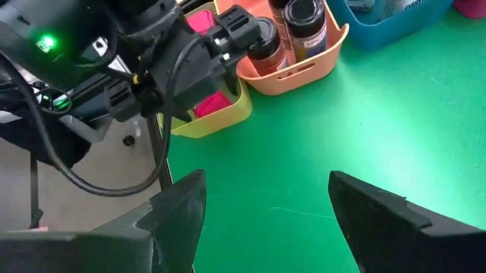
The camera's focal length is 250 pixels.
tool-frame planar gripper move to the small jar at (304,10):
Right: 53 mm, then up: 92 mm
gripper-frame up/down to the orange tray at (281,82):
Up: 12 mm
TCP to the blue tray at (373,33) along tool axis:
229 mm
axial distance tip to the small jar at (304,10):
199 mm
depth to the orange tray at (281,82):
320 mm
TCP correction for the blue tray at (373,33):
Right: 146 mm, then up: 71 mm
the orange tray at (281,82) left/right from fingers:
Right: 35 mm
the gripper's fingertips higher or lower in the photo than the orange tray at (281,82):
Lower
